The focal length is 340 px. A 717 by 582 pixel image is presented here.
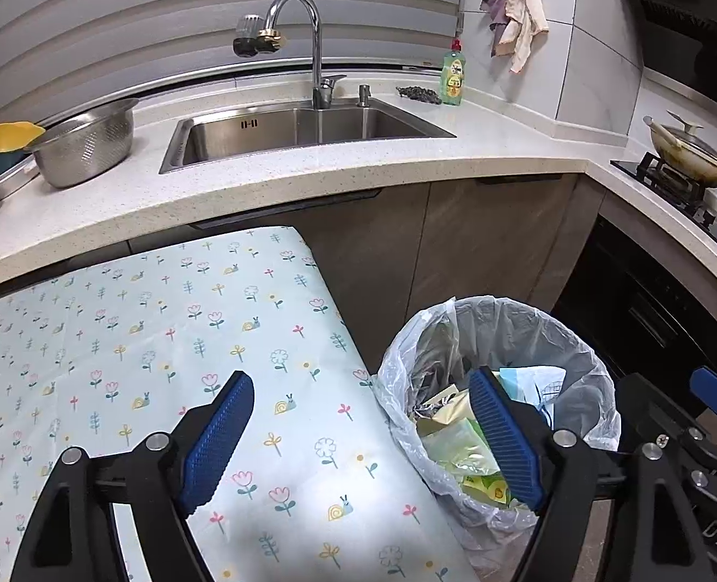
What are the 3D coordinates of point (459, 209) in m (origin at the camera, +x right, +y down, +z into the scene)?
(0.200, -0.162, 0.633)

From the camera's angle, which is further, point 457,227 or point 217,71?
point 217,71

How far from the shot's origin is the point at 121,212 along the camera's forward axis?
1.203 feet

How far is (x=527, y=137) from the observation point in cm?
72.4

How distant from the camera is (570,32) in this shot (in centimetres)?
55.3

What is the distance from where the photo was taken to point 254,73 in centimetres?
81.3

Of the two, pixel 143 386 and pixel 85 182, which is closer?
pixel 143 386

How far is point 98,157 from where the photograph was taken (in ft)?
1.48

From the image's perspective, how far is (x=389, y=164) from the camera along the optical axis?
1.611ft

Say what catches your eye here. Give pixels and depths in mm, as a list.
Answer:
- floral tabletop (140, 341): 298 mm

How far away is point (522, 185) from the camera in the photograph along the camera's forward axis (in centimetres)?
66.4

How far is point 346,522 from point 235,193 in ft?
1.33

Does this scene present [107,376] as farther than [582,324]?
No

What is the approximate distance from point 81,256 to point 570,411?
69.6cm

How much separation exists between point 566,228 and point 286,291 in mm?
848

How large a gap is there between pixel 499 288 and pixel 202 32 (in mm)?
1140

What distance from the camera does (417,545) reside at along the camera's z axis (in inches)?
7.07

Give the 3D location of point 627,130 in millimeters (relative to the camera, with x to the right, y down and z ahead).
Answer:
(1089, -634, 905)
